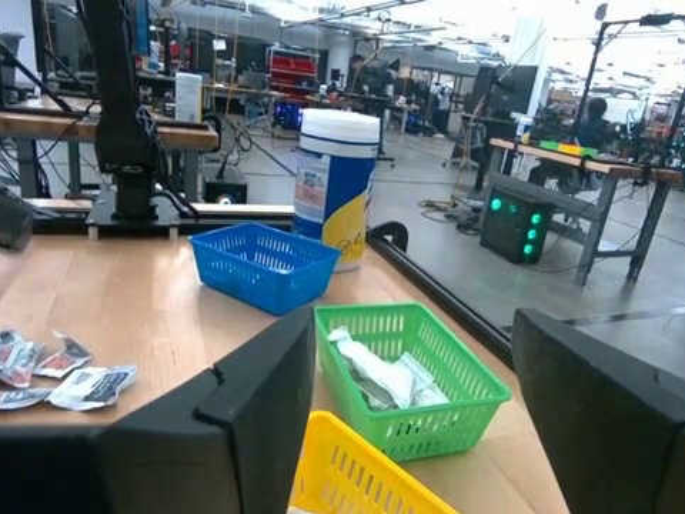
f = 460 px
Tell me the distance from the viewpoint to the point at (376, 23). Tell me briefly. The camera depth at the point at (376, 23) is 412.3cm.
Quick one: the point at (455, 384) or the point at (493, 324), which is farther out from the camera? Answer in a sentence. Between the point at (493, 324) and the point at (455, 384), the greater distance from the camera belongs to the point at (493, 324).
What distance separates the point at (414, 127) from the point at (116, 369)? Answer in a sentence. Between the point at (414, 127) and the point at (116, 369), the distance is 437.7cm.
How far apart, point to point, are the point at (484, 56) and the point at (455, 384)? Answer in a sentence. The distance of the point at (484, 56) from the point at (455, 384) is about 438.6cm.
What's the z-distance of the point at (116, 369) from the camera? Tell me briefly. The point at (116, 369) appears at a camera distance of 40.0cm.
